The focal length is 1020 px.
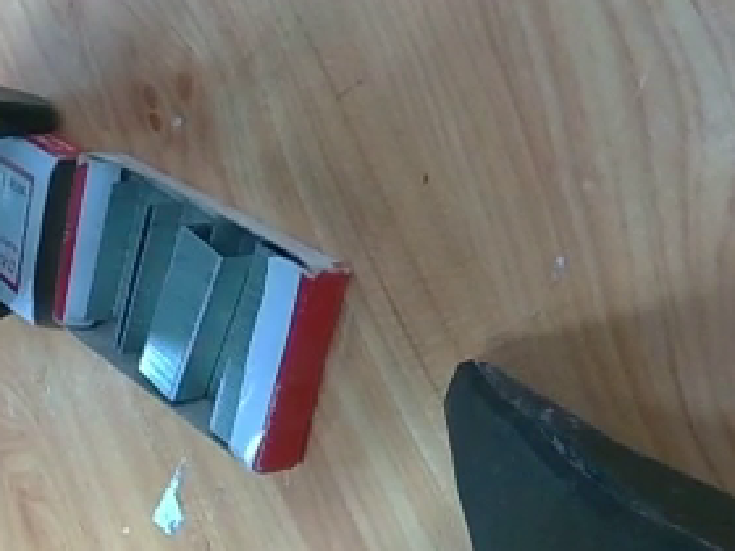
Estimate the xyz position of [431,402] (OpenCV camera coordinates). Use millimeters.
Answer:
(10, 20, 161)

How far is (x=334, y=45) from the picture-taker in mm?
169

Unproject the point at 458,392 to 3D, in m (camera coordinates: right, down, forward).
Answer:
(0.013, 0.017, 0.154)

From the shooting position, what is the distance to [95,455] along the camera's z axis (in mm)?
222

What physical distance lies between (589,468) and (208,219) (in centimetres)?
9.6

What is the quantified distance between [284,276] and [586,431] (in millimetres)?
64

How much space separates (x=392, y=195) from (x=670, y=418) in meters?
0.053

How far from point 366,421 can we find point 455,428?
2.0cm

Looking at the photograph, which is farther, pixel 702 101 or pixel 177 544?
pixel 177 544

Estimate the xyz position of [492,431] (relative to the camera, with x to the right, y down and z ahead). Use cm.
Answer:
(1.6, 2.0, 13.4)

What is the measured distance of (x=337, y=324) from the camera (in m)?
0.173

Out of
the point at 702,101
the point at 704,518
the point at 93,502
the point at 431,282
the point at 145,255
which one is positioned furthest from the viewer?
the point at 93,502

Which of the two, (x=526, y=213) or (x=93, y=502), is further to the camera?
(x=93, y=502)

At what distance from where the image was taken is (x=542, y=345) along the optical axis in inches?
5.84

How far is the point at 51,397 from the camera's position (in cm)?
23.3

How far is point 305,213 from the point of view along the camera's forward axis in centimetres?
17.6

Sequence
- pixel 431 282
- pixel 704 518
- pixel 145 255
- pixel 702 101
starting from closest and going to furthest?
1. pixel 704 518
2. pixel 702 101
3. pixel 431 282
4. pixel 145 255

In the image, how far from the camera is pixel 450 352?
0.158 metres

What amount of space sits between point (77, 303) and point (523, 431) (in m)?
0.116

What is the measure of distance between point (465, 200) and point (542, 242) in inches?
0.55

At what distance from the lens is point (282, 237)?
0.177 m

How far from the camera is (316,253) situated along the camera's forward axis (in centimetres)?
17.3

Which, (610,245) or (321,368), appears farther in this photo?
(321,368)
